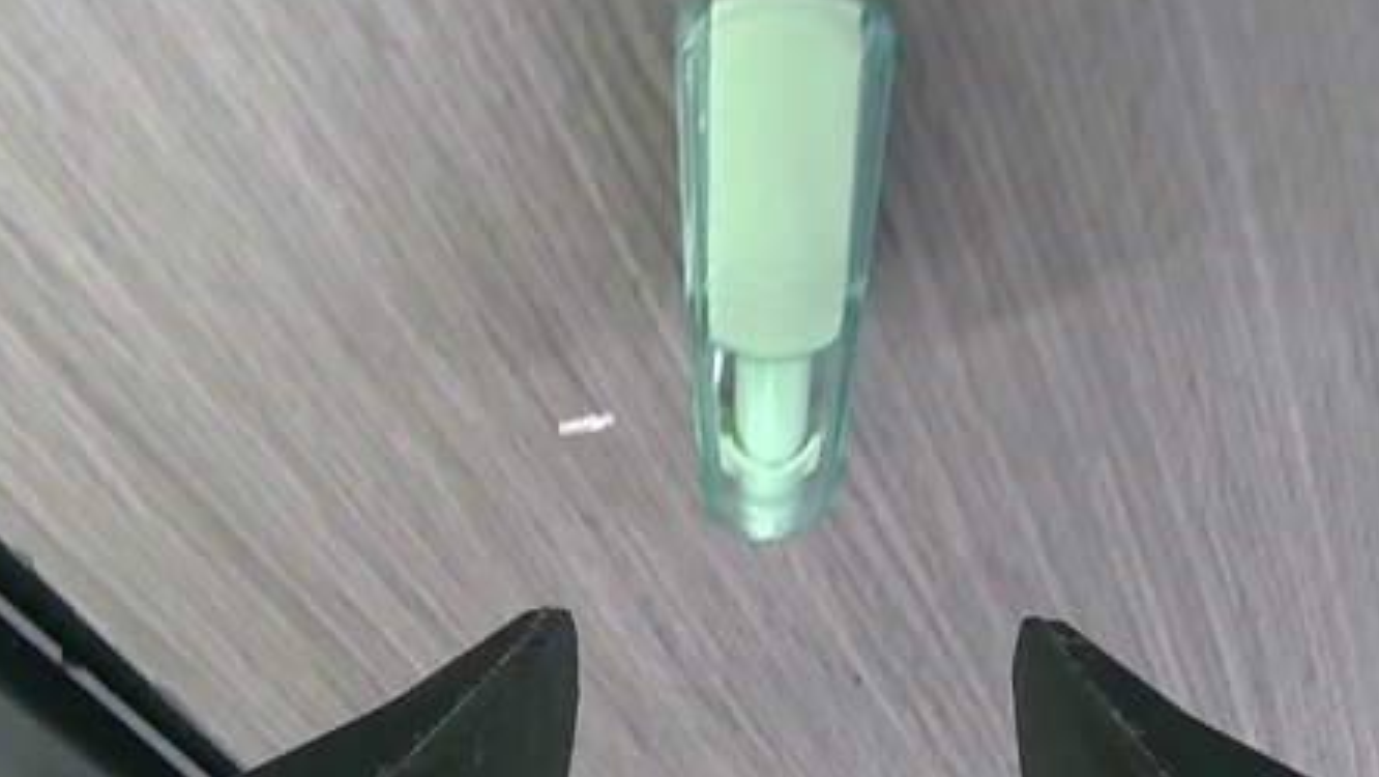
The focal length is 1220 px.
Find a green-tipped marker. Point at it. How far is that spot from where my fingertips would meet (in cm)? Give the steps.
Where the fingertips would meet: at (789, 627), depth ≈ 14.9 cm
Green-tipped marker: at (784, 54), depth ≈ 14.9 cm
Ahead = object depth - fingertip depth = 14.9 - 14.9 = 0.0 cm
Right of the fingertips ≈ -0.1 cm
Down from the fingertips ≈ -7.0 cm
Total distance = √(ahead² + right² + down²) = √(0.0² + (-0.1)² + (-7.0)²) = 7.0 cm
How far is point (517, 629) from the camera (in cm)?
13.3
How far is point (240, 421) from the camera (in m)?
0.19
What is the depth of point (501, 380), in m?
0.19
